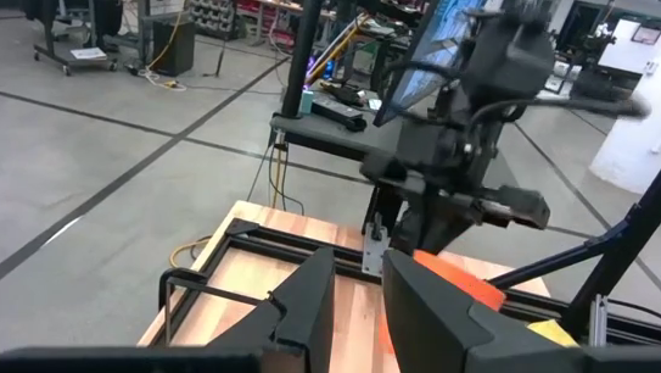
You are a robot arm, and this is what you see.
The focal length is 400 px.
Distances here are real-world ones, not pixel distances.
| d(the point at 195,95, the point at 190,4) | 1.6 m |
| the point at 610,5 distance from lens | 4.8 m |
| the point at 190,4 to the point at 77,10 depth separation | 0.9 m |
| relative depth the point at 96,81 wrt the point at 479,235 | 1.1 m |
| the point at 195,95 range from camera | 4.0 m |
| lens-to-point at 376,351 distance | 0.7 m |
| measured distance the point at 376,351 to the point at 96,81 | 4.1 m |
